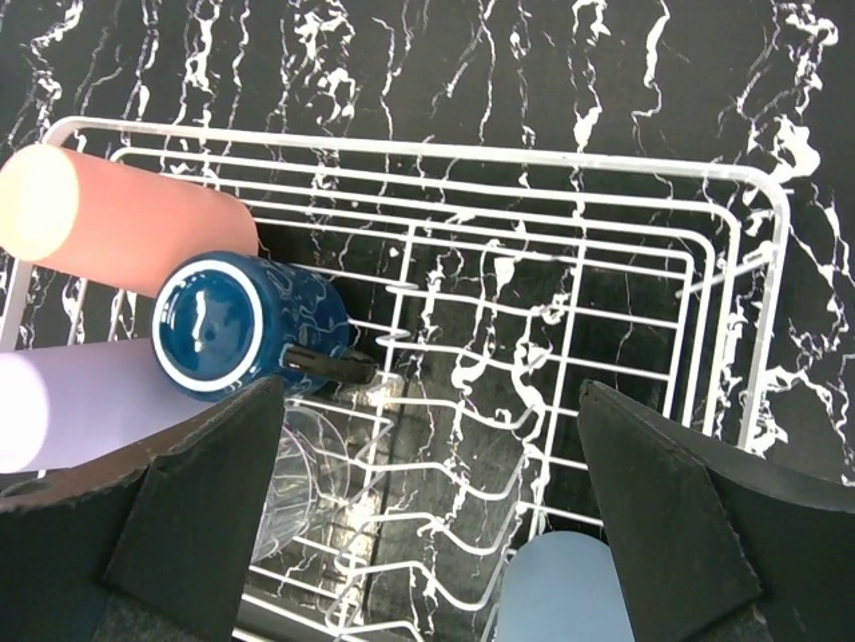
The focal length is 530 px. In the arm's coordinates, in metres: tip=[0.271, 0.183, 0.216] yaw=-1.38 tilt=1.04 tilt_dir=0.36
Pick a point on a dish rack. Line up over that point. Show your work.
Dish rack: at (502, 277)
Spot straight below the gripper: (516, 399)
Offset right in the image ≈ -0.006 m
Offset up in the image ≈ 0.081 m
Image right, in the arm's axes = (cos(yaw), sin(yaw)) = (cos(-1.38), sin(-1.38)) = (0.190, -0.982)
Image up, in the arm's axes = (-sin(yaw), cos(yaw)) = (0.982, 0.190)
Move = offset right × image right + offset up × image up = -0.006 × (0.190, -0.982) + 0.081 × (0.982, 0.190) = (0.078, 0.021) m
New position = tip + move = (0.271, 0.183) + (0.078, 0.021) = (0.349, 0.204) m
Length of the move = √(0.078² + 0.021²) = 0.081 m
Lined up before moving (within 0.02 m)? 0.081 ≥ 0.02, so no
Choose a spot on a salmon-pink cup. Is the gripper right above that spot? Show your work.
Salmon-pink cup: at (82, 214)
Spot straight below the gripper: (516, 399)
Offset right in the image ≈ -0.189 m
Offset up in the image ≈ 0.090 m
Image right, in the arm's axes = (cos(yaw), sin(yaw)) = (cos(-1.38), sin(-1.38)) = (0.190, -0.982)
Image up, in the arm's axes = (-sin(yaw), cos(yaw)) = (0.982, 0.190)
Move = offset right × image right + offset up × image up = -0.189 × (0.190, -0.982) + 0.090 × (0.982, 0.190) = (0.052, 0.203) m
New position = tip + move = (0.271, 0.183) + (0.052, 0.203) = (0.323, 0.386) m
Length of the move = √(0.052² + 0.203²) = 0.210 m
Lined up (within 0.02 m)? 0.210 ≥ 0.02, so no
